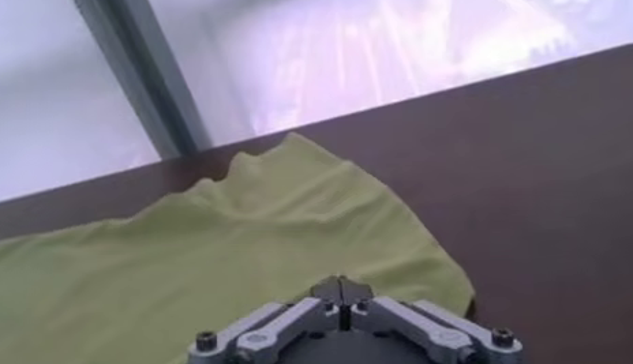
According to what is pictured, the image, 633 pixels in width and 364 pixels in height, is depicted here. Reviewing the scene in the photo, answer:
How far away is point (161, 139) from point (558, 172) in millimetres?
625

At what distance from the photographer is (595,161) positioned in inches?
14.74

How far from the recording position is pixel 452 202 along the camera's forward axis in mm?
384

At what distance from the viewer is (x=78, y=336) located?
380 millimetres

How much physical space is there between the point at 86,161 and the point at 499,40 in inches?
28.59

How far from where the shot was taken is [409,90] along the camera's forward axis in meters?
0.724

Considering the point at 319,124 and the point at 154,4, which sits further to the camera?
the point at 154,4

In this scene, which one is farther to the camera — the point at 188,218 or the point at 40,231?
the point at 40,231

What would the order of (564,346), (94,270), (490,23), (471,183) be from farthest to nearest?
(490,23) → (94,270) → (471,183) → (564,346)

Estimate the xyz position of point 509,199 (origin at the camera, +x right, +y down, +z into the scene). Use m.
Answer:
(0.158, 0.014, 0.367)

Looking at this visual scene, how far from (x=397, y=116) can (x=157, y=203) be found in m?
0.289

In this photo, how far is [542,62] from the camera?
0.686 m

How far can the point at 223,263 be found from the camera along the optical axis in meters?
0.404

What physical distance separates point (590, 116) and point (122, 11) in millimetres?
639

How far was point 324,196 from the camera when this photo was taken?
0.439 m

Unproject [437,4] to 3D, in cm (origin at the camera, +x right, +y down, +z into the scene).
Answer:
(17.7, -26.0, 65.5)

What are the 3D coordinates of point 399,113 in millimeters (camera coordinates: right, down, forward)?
(98, -81, 532)

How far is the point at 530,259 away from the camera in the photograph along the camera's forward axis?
0.314m

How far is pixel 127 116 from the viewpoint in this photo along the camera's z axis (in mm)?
766

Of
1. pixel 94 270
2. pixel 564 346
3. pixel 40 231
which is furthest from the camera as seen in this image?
pixel 40 231

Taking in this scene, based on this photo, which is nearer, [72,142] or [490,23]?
[490,23]

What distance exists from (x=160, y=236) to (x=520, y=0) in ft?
1.921

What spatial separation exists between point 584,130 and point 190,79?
57.2cm
